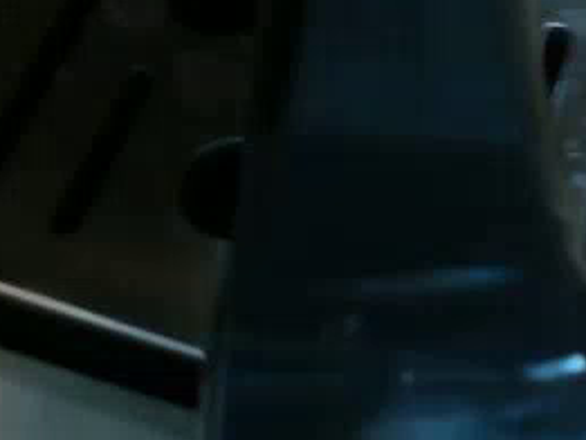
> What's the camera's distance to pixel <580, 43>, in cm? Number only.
23.2
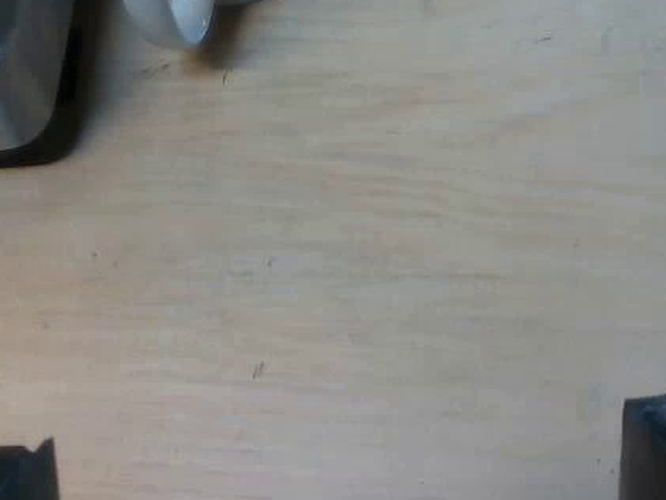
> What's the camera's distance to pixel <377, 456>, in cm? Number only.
27.8
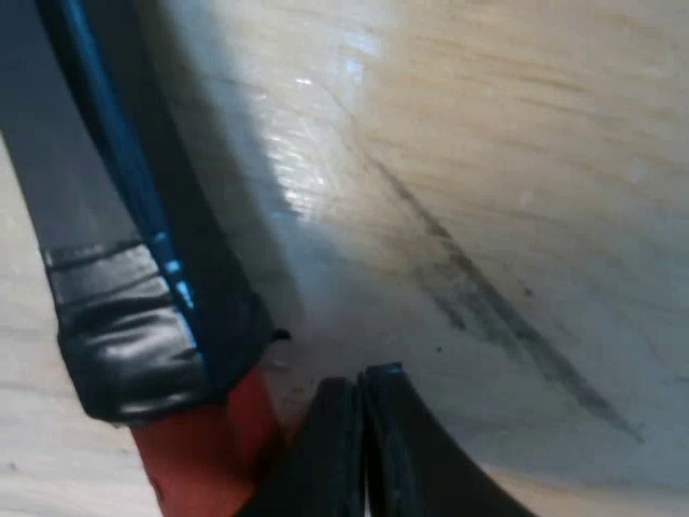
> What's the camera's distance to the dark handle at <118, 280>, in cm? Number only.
9.6
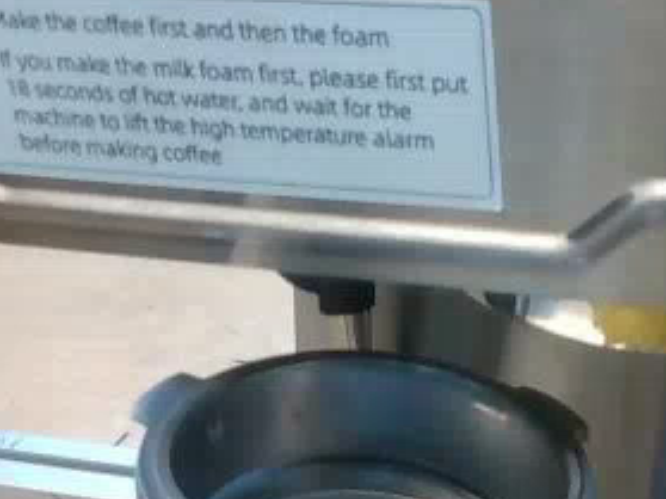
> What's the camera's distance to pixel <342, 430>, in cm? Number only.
22.4
